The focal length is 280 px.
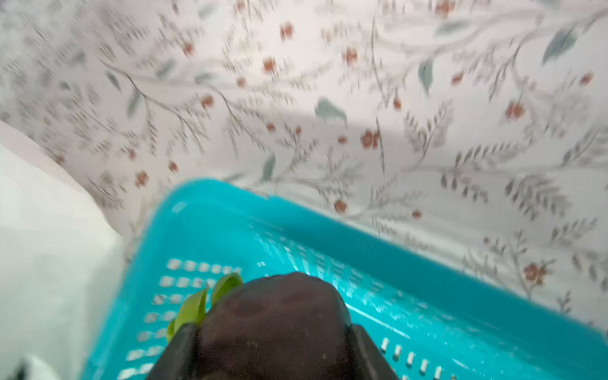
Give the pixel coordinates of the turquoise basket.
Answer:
(484,328)

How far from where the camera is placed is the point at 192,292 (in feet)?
0.62

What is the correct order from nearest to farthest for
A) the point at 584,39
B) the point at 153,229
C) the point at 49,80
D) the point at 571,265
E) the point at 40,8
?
the point at 153,229
the point at 571,265
the point at 584,39
the point at 49,80
the point at 40,8

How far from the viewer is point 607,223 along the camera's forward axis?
8.42 inches

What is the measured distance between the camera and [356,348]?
0.09m

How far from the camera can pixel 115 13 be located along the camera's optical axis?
347mm

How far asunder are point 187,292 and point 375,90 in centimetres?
21.9

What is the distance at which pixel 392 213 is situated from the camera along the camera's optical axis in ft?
0.78

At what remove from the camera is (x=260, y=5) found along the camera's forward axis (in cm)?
30.4

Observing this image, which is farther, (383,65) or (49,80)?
(49,80)

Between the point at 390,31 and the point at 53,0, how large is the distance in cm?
48.9

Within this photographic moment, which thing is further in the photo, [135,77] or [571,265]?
[135,77]

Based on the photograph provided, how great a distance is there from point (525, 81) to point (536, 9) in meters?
0.06

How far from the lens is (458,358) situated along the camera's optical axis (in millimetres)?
206

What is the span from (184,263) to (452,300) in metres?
0.15

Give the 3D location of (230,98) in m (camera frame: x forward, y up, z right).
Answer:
(0.286, 0.090, -0.078)

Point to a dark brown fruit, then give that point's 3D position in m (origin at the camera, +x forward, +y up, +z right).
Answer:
(273, 323), at (0.079, -0.035, -0.009)

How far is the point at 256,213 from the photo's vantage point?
0.15 metres

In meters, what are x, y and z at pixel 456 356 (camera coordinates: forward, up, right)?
(0.206, -0.103, 0.100)
